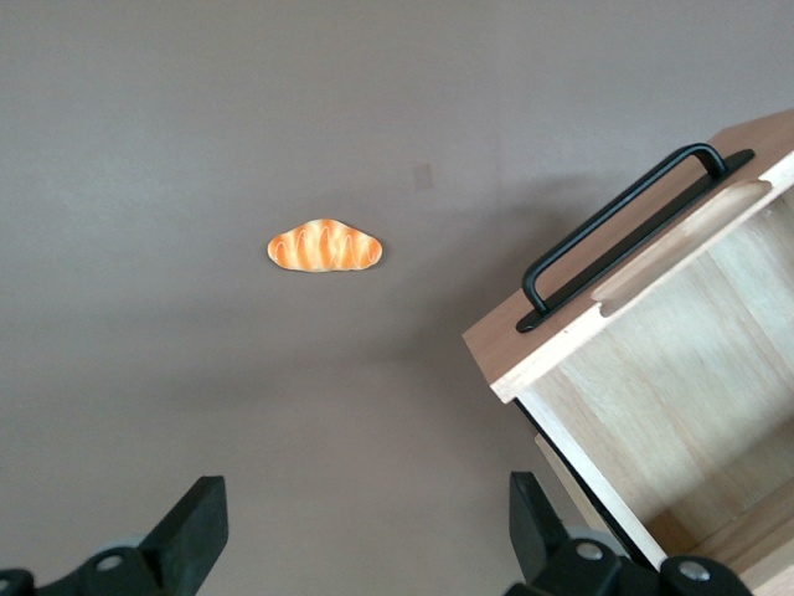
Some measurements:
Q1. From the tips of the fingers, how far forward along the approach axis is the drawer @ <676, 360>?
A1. I'd say 0.247 meters.

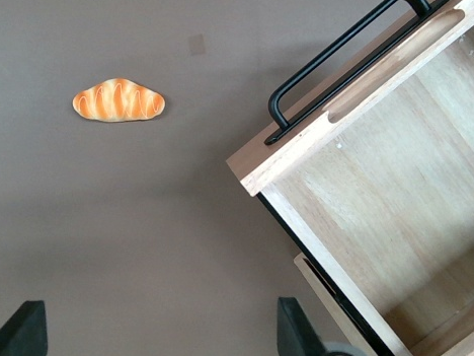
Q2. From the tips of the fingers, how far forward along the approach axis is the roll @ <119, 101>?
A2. I'd say 0.424 meters.

